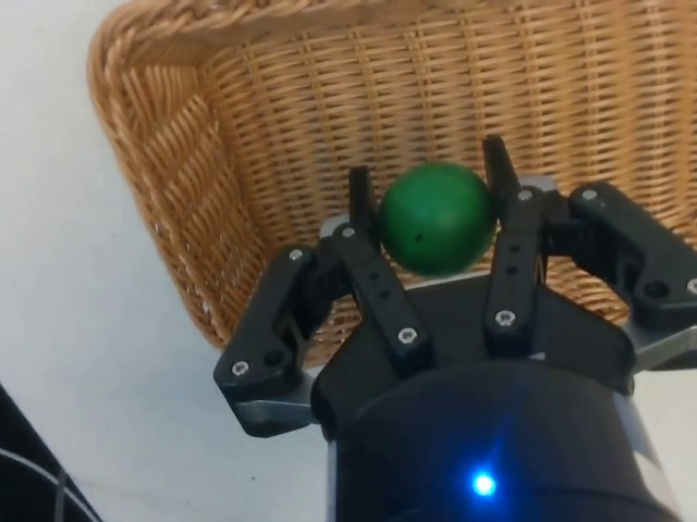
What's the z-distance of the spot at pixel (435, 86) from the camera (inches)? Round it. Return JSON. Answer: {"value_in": 12}
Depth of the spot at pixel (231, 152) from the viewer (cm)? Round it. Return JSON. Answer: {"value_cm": 34}
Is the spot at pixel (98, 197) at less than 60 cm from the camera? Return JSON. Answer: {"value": true}
